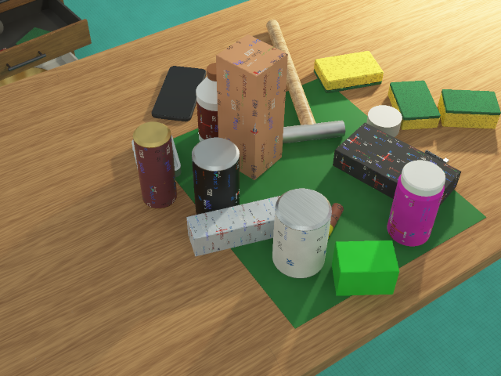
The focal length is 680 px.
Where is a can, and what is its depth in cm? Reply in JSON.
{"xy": [300, 233], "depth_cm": 86.3}
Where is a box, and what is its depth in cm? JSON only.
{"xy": [252, 102], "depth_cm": 95.7}
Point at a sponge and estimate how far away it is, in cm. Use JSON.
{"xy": [414, 104], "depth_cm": 115.7}
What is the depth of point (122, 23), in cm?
298.3
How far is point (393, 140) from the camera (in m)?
1.08
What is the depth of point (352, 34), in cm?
135.0
